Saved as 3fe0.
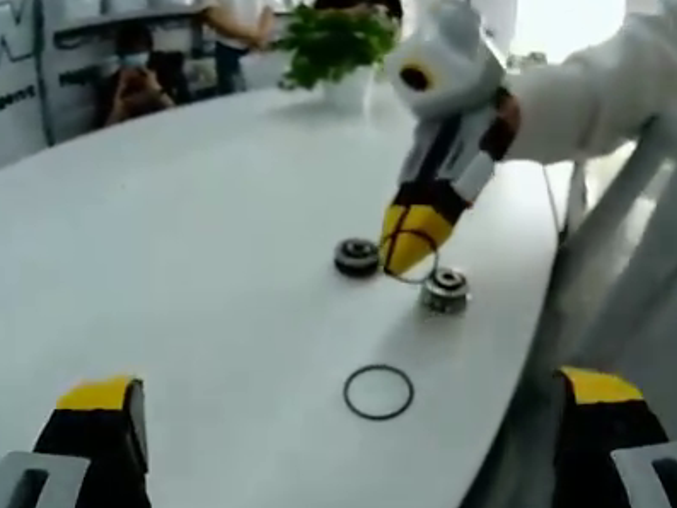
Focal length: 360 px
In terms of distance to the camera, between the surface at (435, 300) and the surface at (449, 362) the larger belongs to the surface at (435, 300).
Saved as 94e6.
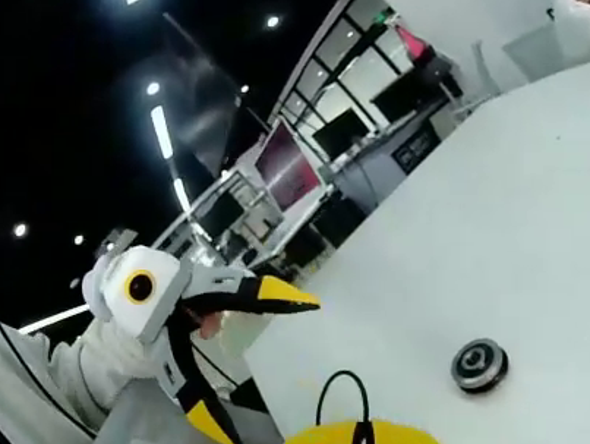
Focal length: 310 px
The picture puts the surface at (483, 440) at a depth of 13.2 cm.
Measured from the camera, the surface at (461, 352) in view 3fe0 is 24.8 cm away.
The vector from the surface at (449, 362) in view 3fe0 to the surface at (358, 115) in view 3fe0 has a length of 78.3 cm.
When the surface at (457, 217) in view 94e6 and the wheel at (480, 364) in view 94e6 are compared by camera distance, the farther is the surface at (457, 217) in view 94e6.
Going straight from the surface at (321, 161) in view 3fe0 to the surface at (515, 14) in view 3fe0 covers 501.0 cm.
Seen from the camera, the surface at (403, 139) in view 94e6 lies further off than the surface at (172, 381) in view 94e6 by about 192.4 cm.
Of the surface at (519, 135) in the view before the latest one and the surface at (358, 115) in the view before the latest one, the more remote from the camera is the surface at (358, 115) in the view before the latest one.
